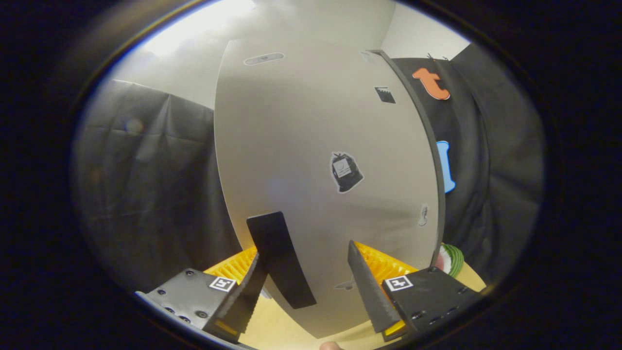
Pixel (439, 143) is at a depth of 62.3 centimetres.
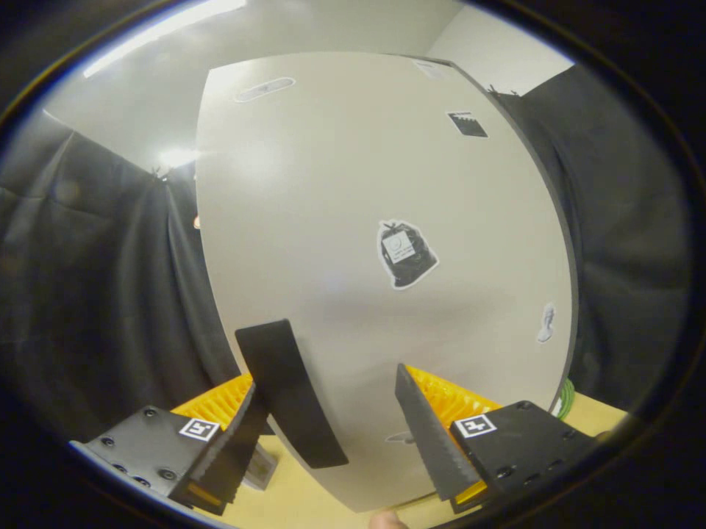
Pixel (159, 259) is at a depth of 62.4 centimetres.
